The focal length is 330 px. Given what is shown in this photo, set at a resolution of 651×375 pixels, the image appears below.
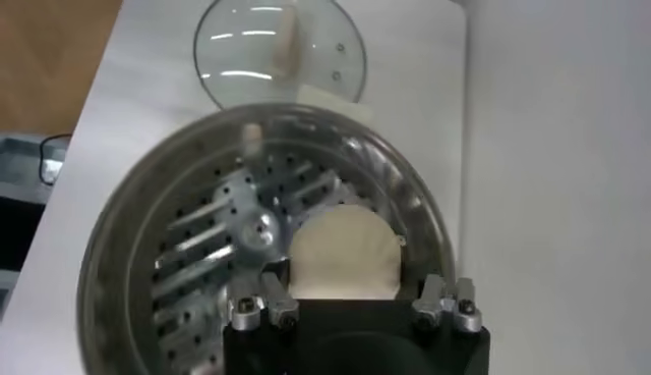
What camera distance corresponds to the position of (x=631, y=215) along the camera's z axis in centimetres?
29.1

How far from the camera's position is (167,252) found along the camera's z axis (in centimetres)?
31.6

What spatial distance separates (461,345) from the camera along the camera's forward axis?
13.6 cm

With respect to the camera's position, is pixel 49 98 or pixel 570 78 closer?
pixel 570 78

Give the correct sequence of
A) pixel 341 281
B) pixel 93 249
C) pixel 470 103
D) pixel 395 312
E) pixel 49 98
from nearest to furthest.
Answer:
pixel 395 312, pixel 341 281, pixel 93 249, pixel 470 103, pixel 49 98

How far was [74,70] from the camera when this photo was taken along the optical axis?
1237mm

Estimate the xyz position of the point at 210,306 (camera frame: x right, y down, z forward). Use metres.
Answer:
(-0.112, 0.110, 0.312)

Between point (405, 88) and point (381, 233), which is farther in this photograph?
point (405, 88)

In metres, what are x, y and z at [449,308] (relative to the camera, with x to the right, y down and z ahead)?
(0.058, 0.057, 0.160)

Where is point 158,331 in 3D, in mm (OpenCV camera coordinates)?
(-155, 129, 299)

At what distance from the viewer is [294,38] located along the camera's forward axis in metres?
0.50

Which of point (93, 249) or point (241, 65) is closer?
point (93, 249)

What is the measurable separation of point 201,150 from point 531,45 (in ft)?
1.52

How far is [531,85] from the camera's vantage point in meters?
0.45

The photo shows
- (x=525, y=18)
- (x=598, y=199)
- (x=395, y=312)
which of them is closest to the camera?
(x=395, y=312)

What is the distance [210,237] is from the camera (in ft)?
1.07

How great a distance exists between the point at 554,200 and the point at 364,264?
281mm

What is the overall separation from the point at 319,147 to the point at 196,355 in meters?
0.23

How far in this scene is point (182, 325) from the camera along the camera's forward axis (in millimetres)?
304

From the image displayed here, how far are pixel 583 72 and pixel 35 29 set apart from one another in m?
1.71

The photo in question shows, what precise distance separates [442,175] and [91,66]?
4.495 feet

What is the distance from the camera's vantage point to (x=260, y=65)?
542mm

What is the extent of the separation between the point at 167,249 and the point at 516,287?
39.8 centimetres
